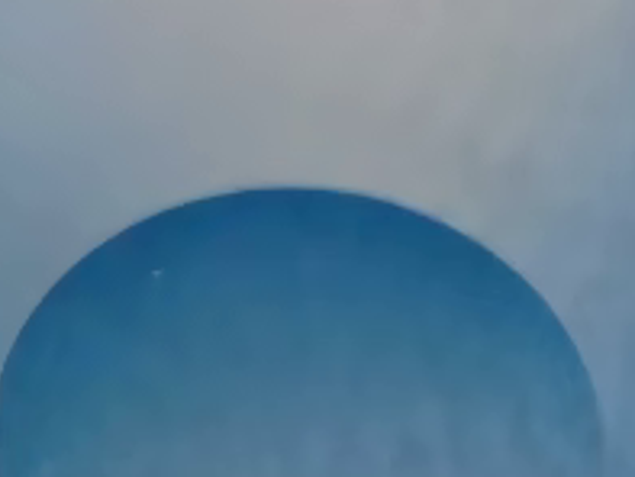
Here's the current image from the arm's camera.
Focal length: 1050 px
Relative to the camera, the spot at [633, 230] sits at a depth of 7.1 centimetres.
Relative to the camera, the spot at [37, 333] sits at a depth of 7.3 centimetres.
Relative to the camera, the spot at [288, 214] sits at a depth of 7.0 centimetres.
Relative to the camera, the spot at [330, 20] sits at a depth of 6.7 centimetres.
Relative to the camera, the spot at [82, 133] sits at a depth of 6.9 centimetres.
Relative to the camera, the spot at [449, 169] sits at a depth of 7.0 centimetres.
